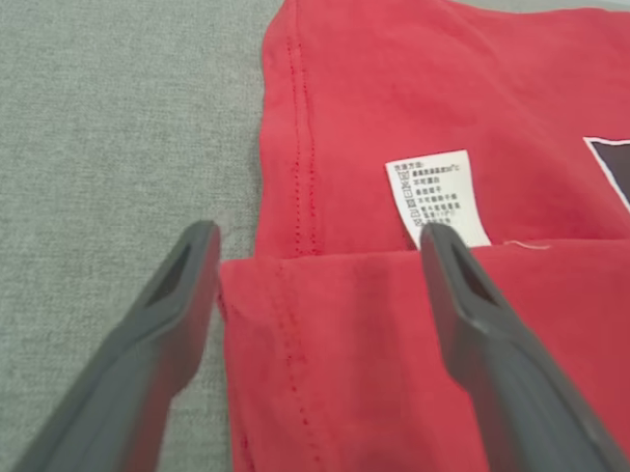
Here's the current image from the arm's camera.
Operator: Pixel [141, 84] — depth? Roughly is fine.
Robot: That's 0.19 m.
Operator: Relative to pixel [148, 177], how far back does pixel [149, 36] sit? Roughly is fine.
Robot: by 0.05 m
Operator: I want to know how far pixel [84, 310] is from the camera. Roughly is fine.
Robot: Around 0.13 m.
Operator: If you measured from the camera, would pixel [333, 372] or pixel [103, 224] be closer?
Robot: It's pixel [333, 372].
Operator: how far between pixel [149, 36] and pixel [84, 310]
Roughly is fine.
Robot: Somewhere around 0.13 m.
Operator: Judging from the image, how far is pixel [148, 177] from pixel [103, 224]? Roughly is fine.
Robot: Around 0.02 m.
